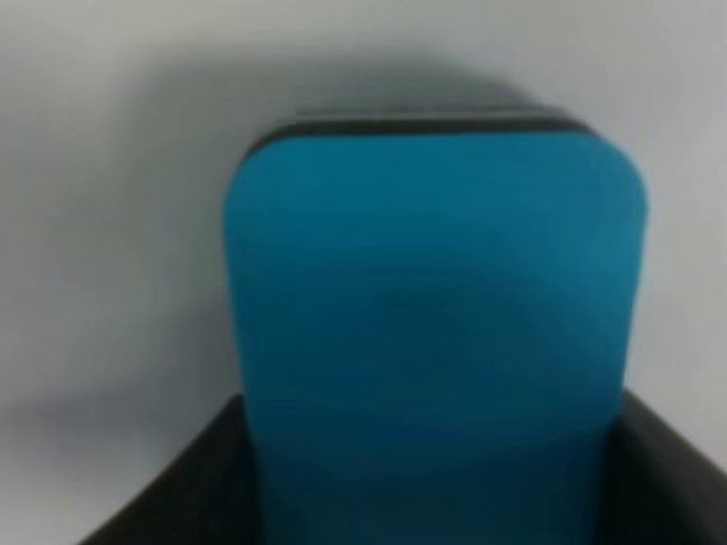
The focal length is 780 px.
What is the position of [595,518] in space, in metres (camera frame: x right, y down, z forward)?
(0.032, 0.034, 0.107)

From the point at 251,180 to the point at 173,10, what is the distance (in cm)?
4.0

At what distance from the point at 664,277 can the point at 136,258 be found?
0.087m

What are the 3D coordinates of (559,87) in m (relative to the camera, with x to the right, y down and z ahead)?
(0.030, -0.028, 0.118)

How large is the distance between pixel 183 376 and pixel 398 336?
0.176ft

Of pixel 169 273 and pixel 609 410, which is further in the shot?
pixel 169 273

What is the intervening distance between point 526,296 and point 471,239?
1.0 cm

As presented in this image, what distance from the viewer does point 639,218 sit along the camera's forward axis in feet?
0.297

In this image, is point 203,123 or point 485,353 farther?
point 203,123

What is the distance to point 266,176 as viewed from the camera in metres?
0.089

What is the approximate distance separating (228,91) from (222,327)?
0.039 metres

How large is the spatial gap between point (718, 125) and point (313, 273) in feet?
0.231

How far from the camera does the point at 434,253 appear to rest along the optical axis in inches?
3.63

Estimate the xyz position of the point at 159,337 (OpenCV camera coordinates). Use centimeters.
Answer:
(-3.4, 1.1, 13.3)

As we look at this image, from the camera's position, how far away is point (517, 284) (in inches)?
3.69

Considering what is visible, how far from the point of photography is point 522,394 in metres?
0.100

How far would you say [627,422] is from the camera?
100 millimetres

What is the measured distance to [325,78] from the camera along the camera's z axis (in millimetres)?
118

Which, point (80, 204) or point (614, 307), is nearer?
point (614, 307)

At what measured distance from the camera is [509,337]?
9.7 centimetres

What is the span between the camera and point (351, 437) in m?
0.102
